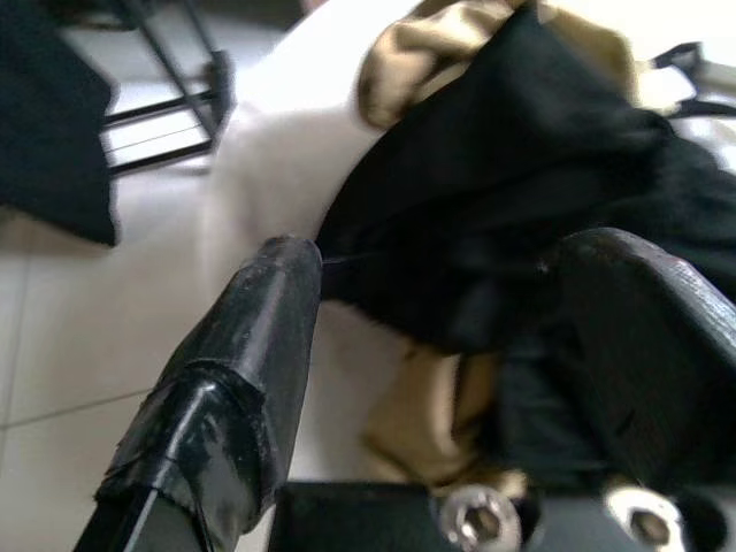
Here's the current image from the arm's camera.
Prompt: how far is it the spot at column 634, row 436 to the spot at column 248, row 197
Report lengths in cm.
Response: 27.5

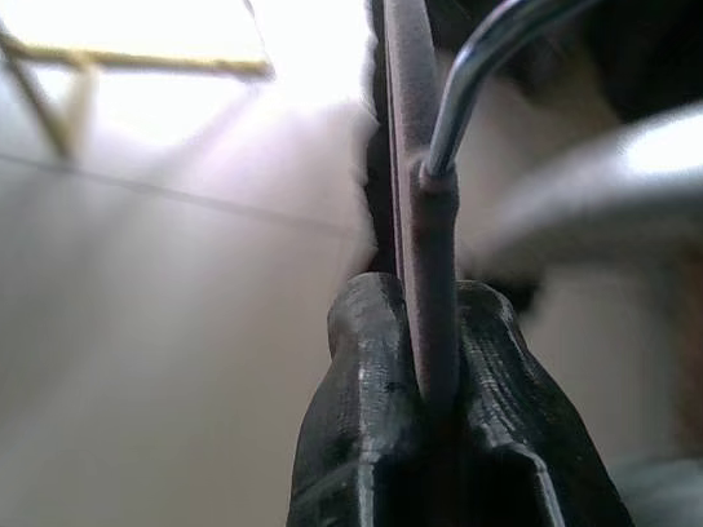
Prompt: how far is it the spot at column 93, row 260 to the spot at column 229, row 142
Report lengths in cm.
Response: 32.1

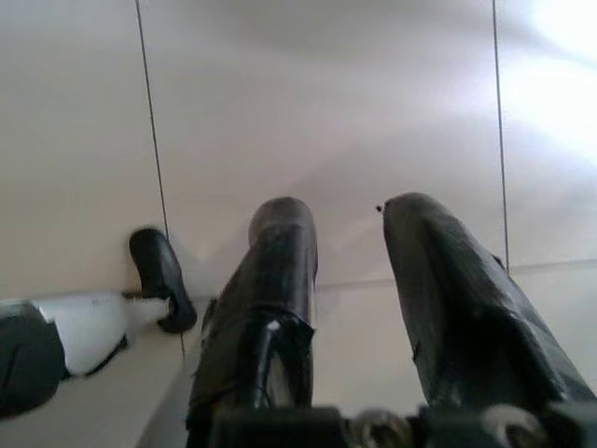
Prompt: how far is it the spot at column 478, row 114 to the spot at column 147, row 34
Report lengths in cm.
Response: 59.6

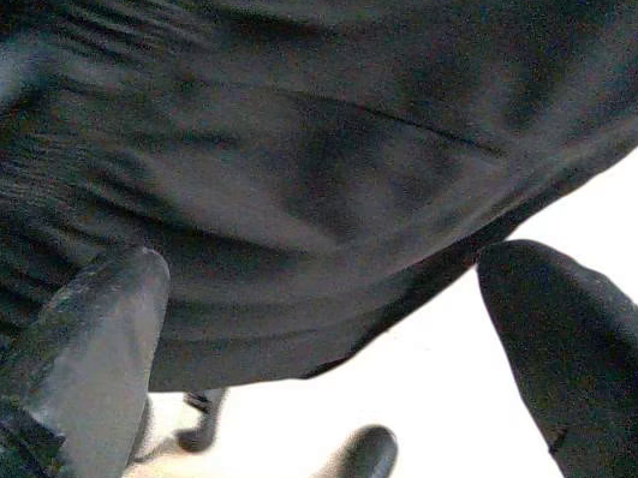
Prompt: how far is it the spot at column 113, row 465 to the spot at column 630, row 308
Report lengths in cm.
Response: 8.0

